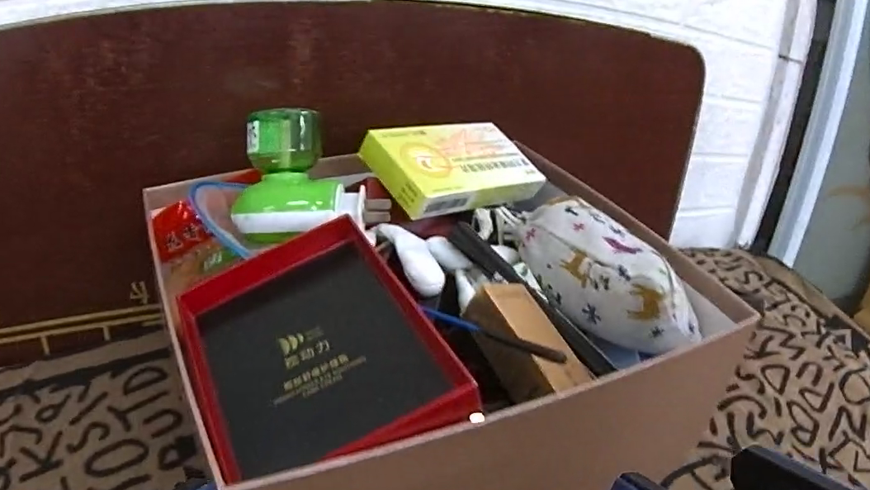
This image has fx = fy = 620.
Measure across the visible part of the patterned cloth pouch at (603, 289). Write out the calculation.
Real size: about 6.0 cm
Opposite edges: (577, 325), (641, 240)
Apparent size = sqrt((641 - 577)^2 + (325 - 240)^2) = 106 px
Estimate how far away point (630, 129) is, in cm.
54.7
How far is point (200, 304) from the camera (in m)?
0.303
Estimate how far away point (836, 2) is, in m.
0.622
